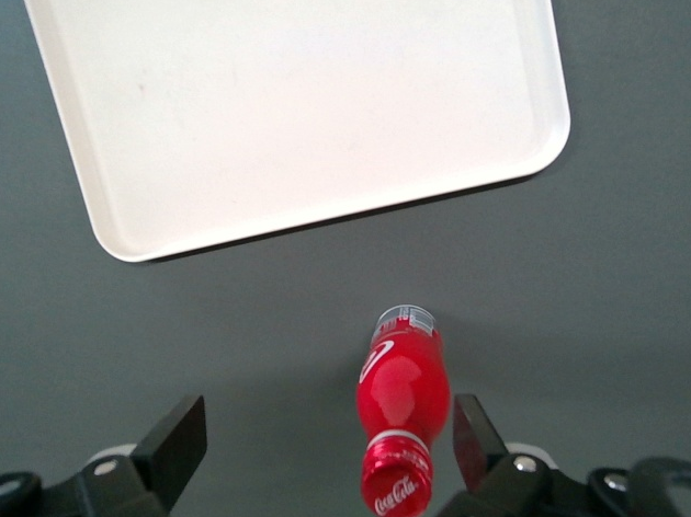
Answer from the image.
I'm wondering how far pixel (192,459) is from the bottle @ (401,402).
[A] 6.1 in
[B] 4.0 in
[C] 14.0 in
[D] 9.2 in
[B] 4.0 in
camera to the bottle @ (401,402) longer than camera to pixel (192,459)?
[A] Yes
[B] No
[A] Yes
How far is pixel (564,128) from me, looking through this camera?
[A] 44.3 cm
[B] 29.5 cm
[B] 29.5 cm
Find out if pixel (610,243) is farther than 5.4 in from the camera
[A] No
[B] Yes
[B] Yes
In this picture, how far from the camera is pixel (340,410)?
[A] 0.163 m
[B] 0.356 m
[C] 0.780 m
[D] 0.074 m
[B] 0.356 m
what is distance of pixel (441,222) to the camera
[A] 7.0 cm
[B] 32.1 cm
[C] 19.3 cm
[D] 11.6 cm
[B] 32.1 cm
